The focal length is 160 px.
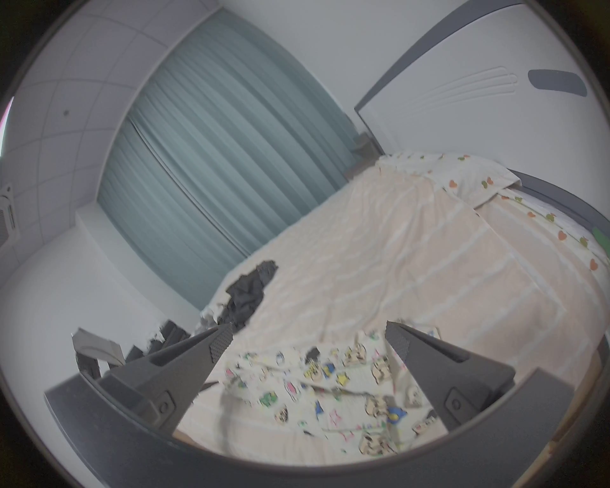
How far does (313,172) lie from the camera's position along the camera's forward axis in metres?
1.503

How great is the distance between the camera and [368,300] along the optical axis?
0.369 metres

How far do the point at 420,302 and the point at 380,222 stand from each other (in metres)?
0.276

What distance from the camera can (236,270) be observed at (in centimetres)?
161.7

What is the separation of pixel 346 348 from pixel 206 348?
302 millimetres

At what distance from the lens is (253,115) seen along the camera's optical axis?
4.078 ft

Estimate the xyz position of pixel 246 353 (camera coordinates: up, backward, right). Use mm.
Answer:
(-379, -487, -201)

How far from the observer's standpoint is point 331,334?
36.8 cm

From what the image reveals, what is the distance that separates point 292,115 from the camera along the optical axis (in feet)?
4.162

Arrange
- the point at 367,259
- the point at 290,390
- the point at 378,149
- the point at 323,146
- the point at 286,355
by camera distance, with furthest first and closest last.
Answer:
the point at 323,146, the point at 378,149, the point at 367,259, the point at 286,355, the point at 290,390

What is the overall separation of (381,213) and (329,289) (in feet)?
0.950

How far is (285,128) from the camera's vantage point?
51.79 inches

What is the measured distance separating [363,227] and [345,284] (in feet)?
0.822

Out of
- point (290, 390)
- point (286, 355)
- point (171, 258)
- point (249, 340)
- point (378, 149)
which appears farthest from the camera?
point (171, 258)

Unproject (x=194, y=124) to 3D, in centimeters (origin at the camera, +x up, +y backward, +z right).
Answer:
(120.7, -122.8, -110.9)

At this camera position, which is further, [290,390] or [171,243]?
[171,243]

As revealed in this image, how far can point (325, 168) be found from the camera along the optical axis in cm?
150.3

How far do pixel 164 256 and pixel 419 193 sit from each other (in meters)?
2.827

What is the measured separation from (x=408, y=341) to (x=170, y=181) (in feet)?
7.386

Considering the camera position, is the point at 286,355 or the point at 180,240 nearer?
the point at 286,355

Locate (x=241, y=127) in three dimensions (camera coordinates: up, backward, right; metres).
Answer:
(1.102, -1.289, -0.594)

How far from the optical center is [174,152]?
1337 millimetres
